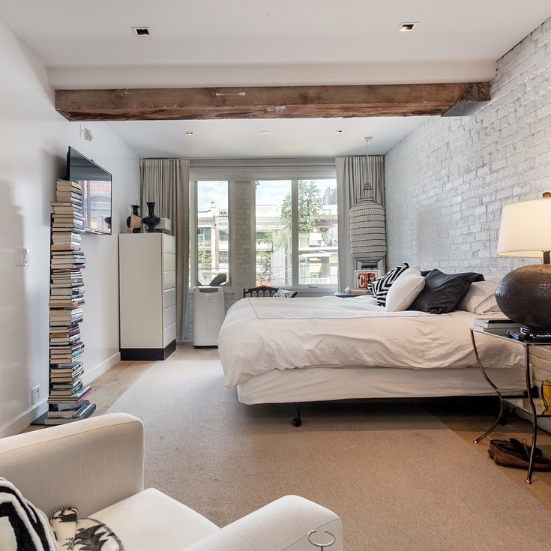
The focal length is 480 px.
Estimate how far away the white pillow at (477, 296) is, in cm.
328.1
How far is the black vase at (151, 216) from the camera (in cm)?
564.5
